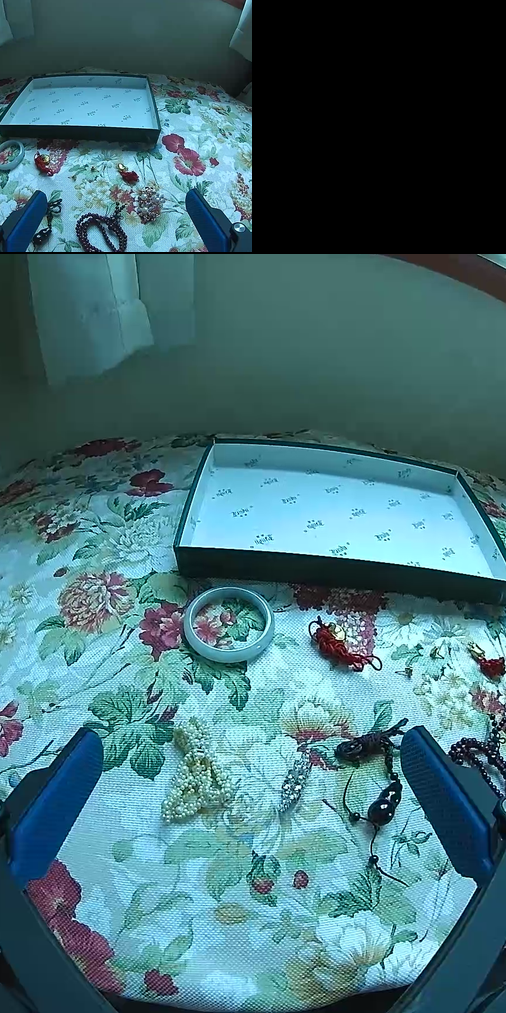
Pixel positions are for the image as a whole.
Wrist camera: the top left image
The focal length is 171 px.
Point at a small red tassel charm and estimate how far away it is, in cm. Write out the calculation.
Location: (129, 174)
Opposite edges: (117, 169), (137, 181)
Size in pixels = √((137 − 117)² + (181 − 169)²) = 23 px
Actual size ≈ 3.7 cm
Distance = focal length × actual size / size in pixels = 171 × 3.7 / 23 = 27.5 cm
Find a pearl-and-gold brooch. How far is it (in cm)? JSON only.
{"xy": [149, 204], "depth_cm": 22.2}
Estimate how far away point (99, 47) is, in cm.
53.0
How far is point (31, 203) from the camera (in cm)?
9.3
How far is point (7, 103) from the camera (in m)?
0.40
